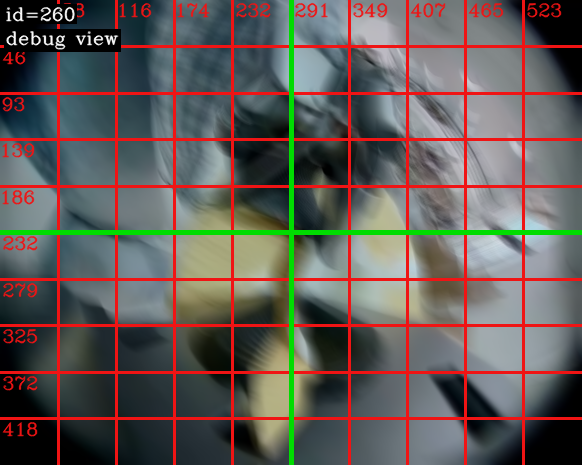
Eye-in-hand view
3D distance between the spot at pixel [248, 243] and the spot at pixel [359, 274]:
12.7 cm
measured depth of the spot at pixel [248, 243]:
11.5 cm
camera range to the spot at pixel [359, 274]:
14.7 cm
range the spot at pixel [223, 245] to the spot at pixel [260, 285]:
4.4 cm
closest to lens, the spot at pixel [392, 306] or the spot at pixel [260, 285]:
the spot at pixel [260, 285]
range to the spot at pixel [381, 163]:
11.2 cm
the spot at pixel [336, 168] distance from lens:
10.8 cm
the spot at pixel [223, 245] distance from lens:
10.4 cm
